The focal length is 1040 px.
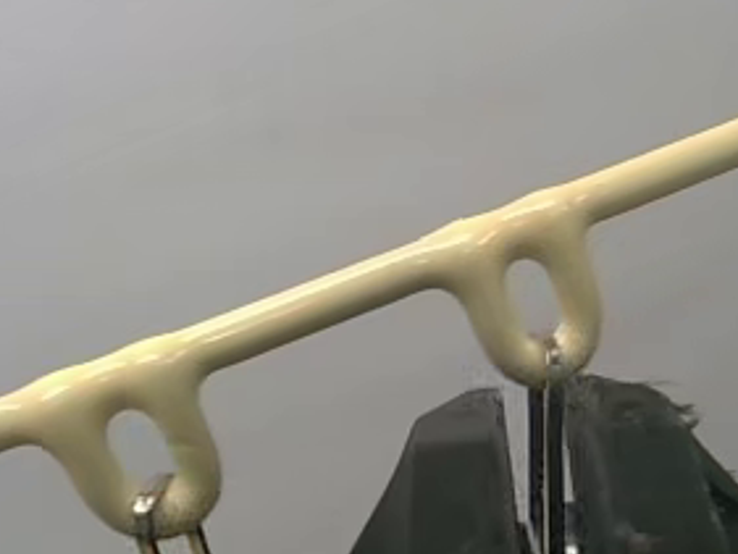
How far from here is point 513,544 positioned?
0.239ft

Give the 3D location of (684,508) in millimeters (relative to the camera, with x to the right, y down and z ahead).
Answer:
(23, 17, 72)

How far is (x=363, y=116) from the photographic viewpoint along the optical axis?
765mm

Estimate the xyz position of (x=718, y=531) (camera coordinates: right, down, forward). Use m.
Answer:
(0.025, 0.018, 0.071)

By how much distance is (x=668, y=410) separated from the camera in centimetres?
8.6

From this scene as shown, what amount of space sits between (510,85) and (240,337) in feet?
2.317

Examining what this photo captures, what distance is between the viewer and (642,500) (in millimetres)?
73

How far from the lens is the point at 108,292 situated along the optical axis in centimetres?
75.6

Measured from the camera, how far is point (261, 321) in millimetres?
105

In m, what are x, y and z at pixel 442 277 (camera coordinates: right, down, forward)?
(0.008, 0.000, 0.103)

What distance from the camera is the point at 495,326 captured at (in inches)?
4.01

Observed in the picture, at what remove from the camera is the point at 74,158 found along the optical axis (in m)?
0.730

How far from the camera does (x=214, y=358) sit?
105mm

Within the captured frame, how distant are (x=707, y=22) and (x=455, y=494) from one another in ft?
2.627
